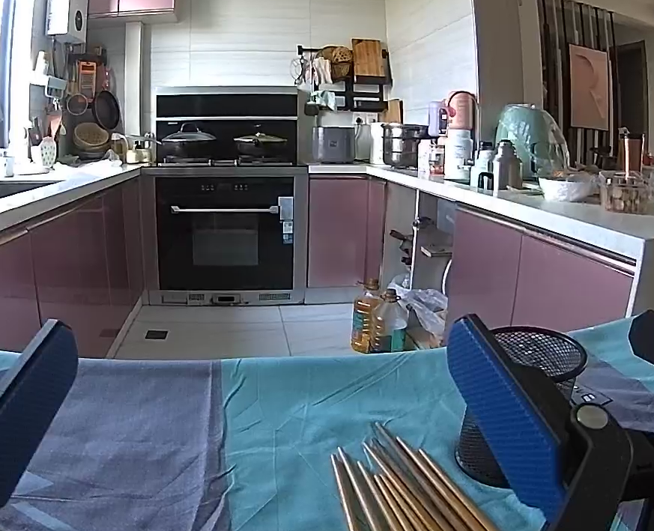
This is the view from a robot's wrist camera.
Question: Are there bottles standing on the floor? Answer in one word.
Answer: Yes

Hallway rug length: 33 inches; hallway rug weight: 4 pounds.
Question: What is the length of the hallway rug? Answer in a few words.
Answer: 33 inches

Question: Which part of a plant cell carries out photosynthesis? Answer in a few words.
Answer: The chloroplast

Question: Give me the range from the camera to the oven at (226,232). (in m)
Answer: 2.45 meters from the camera.

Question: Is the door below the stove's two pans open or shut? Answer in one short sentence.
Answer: The door is shut.

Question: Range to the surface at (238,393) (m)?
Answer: 0.41 meters.

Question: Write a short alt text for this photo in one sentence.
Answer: A kitchen with glossy mauve cabinets, seen across a cloth-covered table between two blue gripper jaws.

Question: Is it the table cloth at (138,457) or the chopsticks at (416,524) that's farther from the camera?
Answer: That's the table cloth.

